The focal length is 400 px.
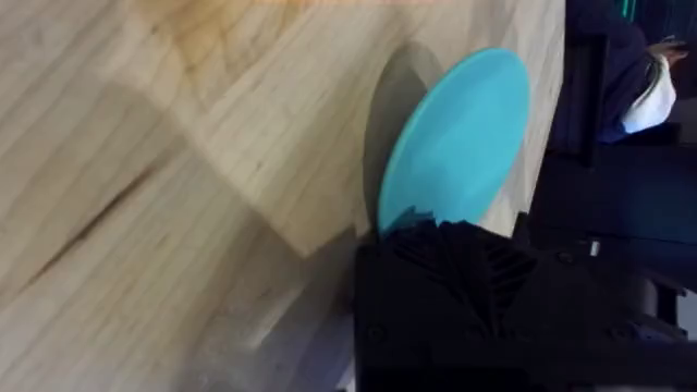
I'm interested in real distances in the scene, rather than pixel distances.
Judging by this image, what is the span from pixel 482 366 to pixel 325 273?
0.066 meters

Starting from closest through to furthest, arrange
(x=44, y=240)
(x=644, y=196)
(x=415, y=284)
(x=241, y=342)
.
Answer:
(x=44, y=240)
(x=241, y=342)
(x=415, y=284)
(x=644, y=196)

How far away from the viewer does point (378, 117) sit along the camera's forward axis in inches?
6.76

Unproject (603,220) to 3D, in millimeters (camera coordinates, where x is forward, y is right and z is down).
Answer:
(2101, 1370, 108)

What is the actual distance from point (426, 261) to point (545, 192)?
7.732ft

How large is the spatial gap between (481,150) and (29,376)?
0.604ft

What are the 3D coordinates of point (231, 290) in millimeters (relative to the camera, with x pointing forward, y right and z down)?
(112, -32, 26)

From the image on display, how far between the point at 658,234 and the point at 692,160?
386 mm

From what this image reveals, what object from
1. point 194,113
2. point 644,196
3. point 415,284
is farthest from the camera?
point 644,196

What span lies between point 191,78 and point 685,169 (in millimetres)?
2493

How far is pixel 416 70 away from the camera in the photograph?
0.652 ft

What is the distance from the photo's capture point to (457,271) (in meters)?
0.154

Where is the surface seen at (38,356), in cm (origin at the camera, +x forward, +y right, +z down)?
(7.4, -5.7, 2.9)

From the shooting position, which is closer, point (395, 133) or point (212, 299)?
point (212, 299)

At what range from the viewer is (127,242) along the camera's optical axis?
8.5 centimetres

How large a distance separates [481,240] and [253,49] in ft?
0.386

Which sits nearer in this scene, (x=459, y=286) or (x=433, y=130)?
(x=459, y=286)

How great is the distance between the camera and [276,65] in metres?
0.116

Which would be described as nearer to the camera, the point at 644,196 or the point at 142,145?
the point at 142,145

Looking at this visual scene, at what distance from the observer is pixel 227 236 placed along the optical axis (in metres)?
0.108

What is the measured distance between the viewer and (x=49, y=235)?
73 millimetres

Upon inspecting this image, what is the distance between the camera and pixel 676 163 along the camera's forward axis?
6.367 feet

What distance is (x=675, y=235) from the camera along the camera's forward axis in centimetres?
195.0
